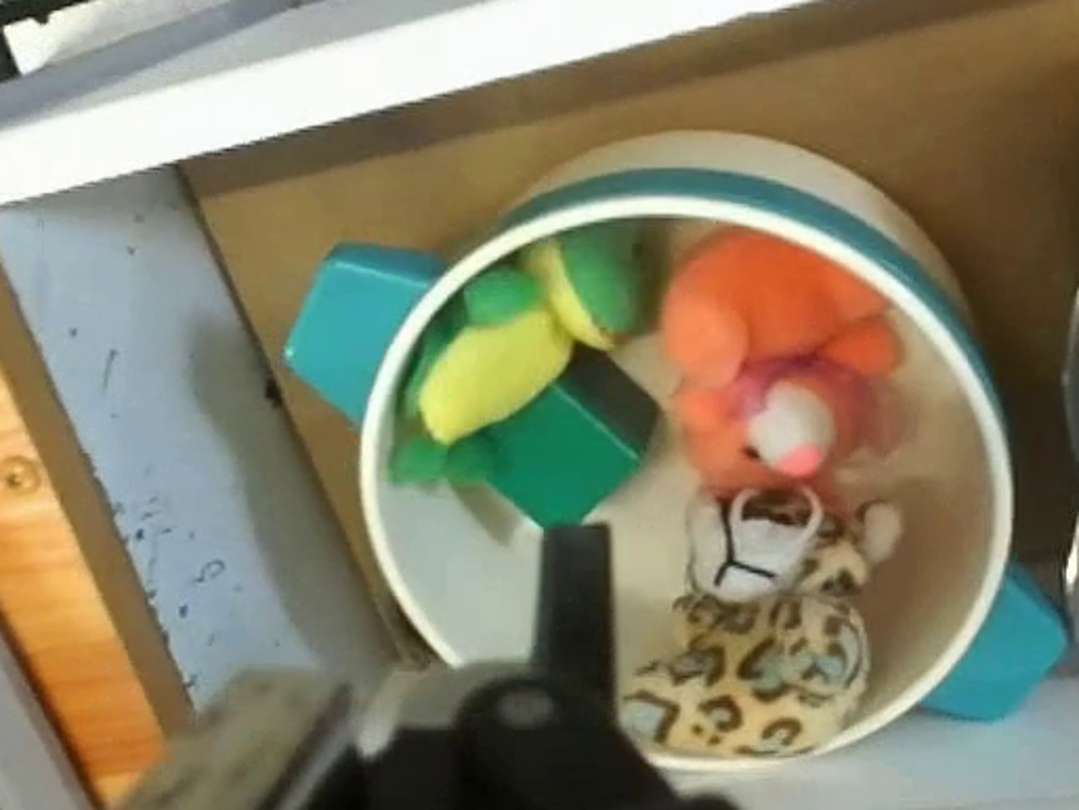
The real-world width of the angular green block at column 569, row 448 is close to 1.0 inches.
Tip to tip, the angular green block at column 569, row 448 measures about 1.5 inches.
